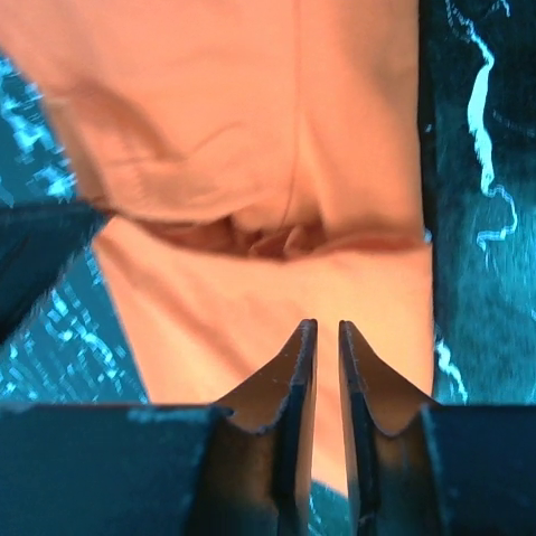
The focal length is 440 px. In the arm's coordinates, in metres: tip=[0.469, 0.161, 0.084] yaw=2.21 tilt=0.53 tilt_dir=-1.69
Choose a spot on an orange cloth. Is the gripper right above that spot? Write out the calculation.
Orange cloth: pixel (243, 130)
Going straight down, the gripper lands at: (366, 273)
Error right in the image ≈ -0.056 m
Error up in the image ≈ 0.053 m
Image right, in the arm's axes = (cos(yaw), sin(yaw)) = (cos(2.21), sin(2.21)) = (-0.597, 0.803)
Image up, in the arm's axes = (-sin(yaw), cos(yaw)) = (-0.803, -0.597)
Move = error right × image right + error up × image up = -0.056 × (-0.597, 0.803) + 0.053 × (-0.803, -0.597) = (-0.009, -0.077) m
New position = tip + move = (0.469, 0.161) + (-0.009, -0.077) = (0.460, 0.084) m
Distance to move = √((-0.009)² + (-0.077)²) = 0.078 m
Lined up (within 0.02 m)? 0.078 ≥ 0.02, so no
